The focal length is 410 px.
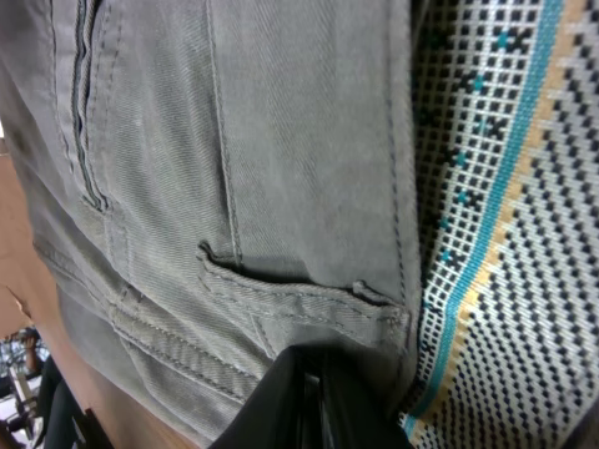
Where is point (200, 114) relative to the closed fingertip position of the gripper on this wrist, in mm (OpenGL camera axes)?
(-27, 61, -3)

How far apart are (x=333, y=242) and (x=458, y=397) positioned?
38 mm

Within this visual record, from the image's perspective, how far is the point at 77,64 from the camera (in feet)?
0.465

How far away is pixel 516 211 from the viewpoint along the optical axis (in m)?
0.060

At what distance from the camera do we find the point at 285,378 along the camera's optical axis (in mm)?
77

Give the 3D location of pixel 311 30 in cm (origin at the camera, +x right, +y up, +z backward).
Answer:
(0.2, 3.3, -6.9)

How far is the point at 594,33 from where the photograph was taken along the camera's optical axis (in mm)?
47

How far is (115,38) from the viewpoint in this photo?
11.8 centimetres

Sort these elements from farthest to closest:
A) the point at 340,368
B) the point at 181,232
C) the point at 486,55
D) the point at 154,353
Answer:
the point at 154,353
the point at 181,232
the point at 340,368
the point at 486,55

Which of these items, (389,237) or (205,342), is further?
(205,342)

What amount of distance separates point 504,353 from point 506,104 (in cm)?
4.0

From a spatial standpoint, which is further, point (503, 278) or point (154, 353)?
point (154, 353)

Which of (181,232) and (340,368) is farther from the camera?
(181,232)

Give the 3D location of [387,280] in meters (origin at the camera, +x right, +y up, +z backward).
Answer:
(0.017, -0.011, -0.077)

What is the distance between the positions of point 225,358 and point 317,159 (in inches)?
3.41

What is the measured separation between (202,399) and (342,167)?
0.400ft

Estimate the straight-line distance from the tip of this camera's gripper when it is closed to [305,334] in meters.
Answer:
0.009

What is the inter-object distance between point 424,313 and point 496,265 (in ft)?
0.058

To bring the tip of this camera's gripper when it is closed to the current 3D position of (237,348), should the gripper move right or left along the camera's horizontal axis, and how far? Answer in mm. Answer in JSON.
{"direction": "left", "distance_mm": 21}

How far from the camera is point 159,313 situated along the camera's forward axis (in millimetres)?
159

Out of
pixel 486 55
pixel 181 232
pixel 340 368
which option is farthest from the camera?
pixel 181 232

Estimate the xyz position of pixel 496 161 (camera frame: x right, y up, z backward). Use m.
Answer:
(0.030, 0.009, -0.060)

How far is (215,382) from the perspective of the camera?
5.66 inches

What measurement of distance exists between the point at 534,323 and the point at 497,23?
0.146 feet

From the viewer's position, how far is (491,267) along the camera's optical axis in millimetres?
64

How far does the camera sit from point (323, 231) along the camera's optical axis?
0.083 meters

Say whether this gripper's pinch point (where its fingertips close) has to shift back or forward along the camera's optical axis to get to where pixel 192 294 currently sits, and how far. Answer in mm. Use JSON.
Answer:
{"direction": "forward", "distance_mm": 35}
